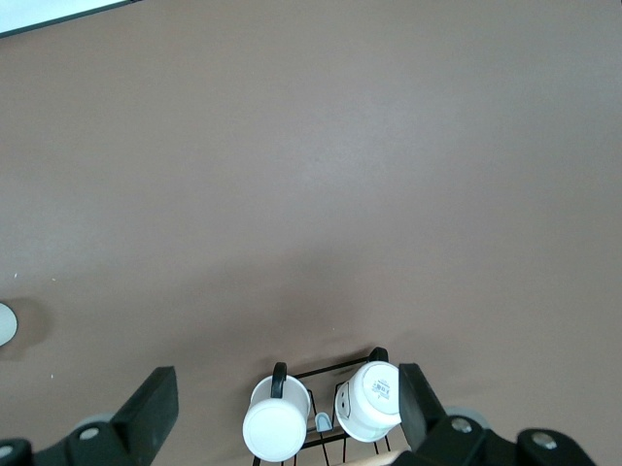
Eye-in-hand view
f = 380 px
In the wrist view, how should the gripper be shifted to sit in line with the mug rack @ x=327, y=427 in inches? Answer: 1 inch right; 10 inches down.
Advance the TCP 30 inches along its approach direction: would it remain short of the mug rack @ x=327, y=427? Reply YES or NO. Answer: NO.
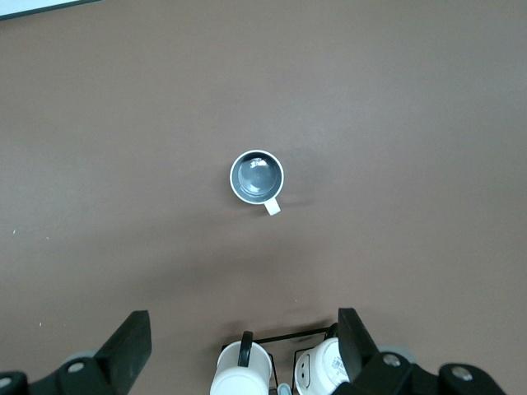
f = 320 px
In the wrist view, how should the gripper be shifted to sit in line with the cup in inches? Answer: 0 inches right; 2 inches up.
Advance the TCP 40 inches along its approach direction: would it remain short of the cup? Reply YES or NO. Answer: NO.
